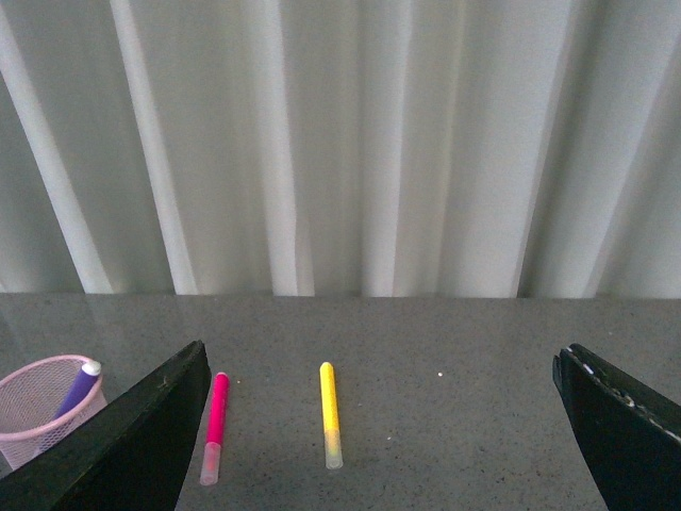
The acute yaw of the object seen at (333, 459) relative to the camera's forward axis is 5 deg.
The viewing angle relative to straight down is 62 deg.
